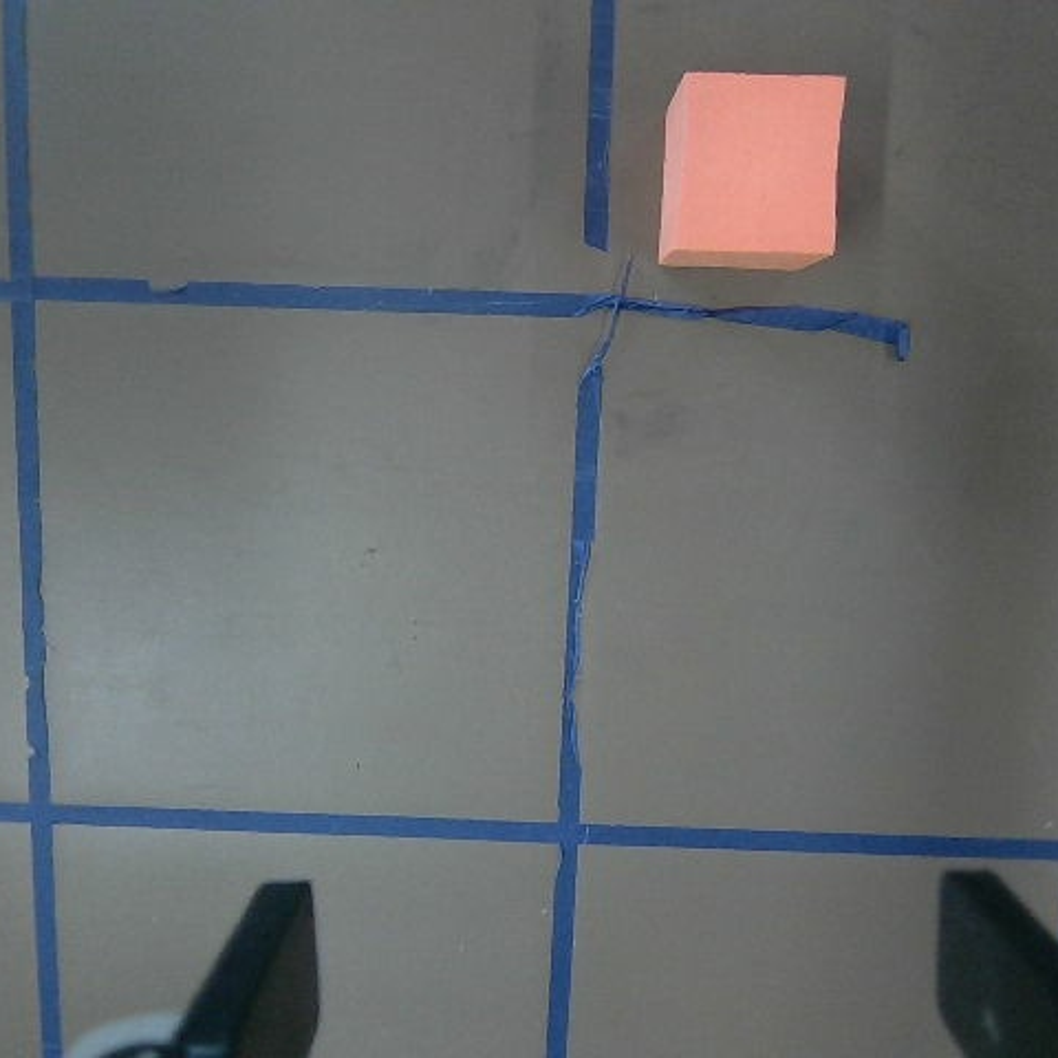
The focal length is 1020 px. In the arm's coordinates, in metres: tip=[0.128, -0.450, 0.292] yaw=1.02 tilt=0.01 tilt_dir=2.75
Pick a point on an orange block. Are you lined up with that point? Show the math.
Orange block: at (752, 137)
Where the gripper would land: (579, 602)
Gap right in the picture ≈ 0.064 m
Gap up in the picture ≈ 0.178 m
Picture right, in the arm's axes = (cos(yaw), sin(yaw)) = (cos(1.02), sin(1.02)) = (0.523, 0.852)
Picture up, in the arm's axes = (-sin(yaw), cos(yaw)) = (-0.852, 0.523)
Move = gap right × picture right + gap up × picture up = 0.064 × (0.523, 0.852) + 0.178 × (-0.852, 0.523) = (-0.118, 0.148) m
Target = tip + move = (0.128, -0.450) + (-0.118, 0.148) = (0.010, -0.302) m
Distance to move = √((-0.118)² + 0.148²) = 0.189 m
Lined up (within 0.02 m)? 0.189 ≥ 0.02, so no
